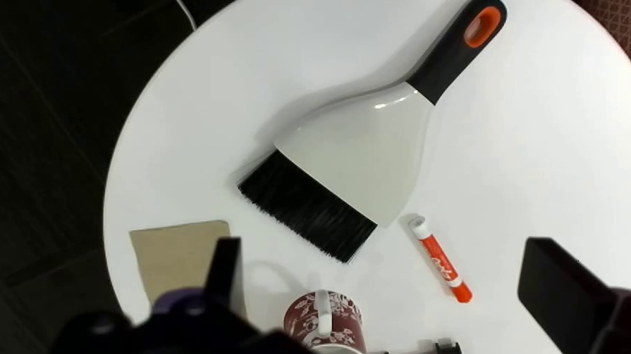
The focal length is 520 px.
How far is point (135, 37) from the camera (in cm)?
115.9
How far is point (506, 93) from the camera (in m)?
0.497
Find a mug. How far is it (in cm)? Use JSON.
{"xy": [323, 318], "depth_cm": 49.7}
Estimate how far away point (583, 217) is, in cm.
55.6
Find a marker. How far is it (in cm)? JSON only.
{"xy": [462, 292], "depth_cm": 57.7}
